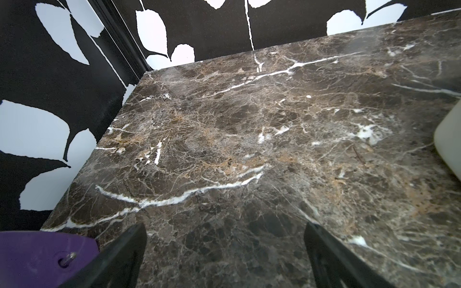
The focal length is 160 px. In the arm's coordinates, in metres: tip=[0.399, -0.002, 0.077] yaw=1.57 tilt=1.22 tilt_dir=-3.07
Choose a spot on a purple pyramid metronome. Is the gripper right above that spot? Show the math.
Purple pyramid metronome: pixel (37, 256)
Going straight down, the gripper lands at: (241, 252)
Gap right in the image: about -0.152 m
Gap up in the image: about -0.005 m
Image right, in the arm's axes = (cos(yaw), sin(yaw)) = (cos(1.57), sin(1.57)) = (0.001, 1.000)
Image up, in the arm's axes = (-sin(yaw), cos(yaw)) = (-1.000, 0.001)
Move = gap right * image right + gap up * image up = -0.152 * (0.001, 1.000) + (-0.005) * (-1.000, 0.001) = (0.005, -0.152) m
New position = tip + move = (0.399, -0.002) + (0.005, -0.152) = (0.404, -0.154) m
Distance to move = sqrt(0.005^2 + (-0.152)^2) = 0.152 m
Lined up (within 0.02 m)? 0.152 >= 0.02, so no
